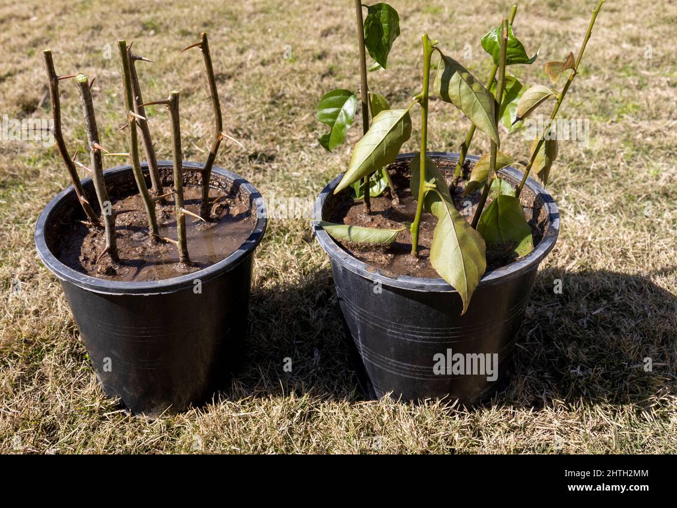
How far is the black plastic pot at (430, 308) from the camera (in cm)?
64.5
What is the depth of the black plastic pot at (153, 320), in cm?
66.6
